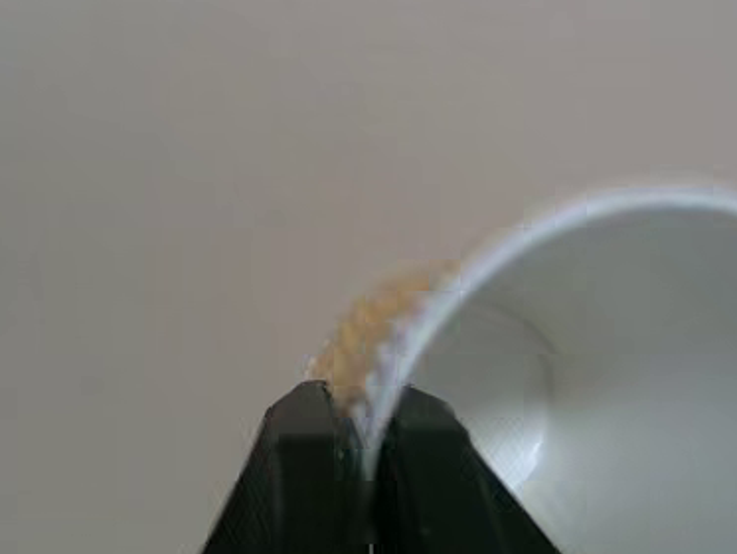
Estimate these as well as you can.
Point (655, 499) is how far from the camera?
13.4 centimeters.
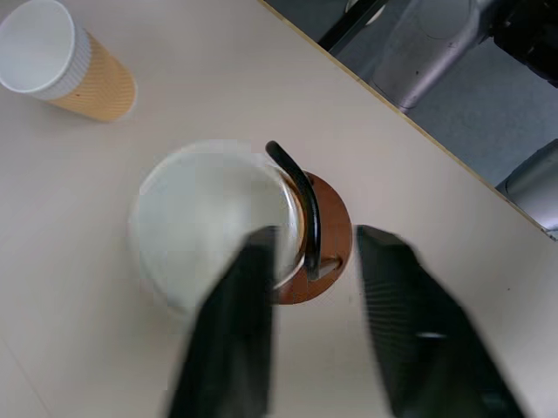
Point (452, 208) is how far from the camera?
25.5 centimeters.
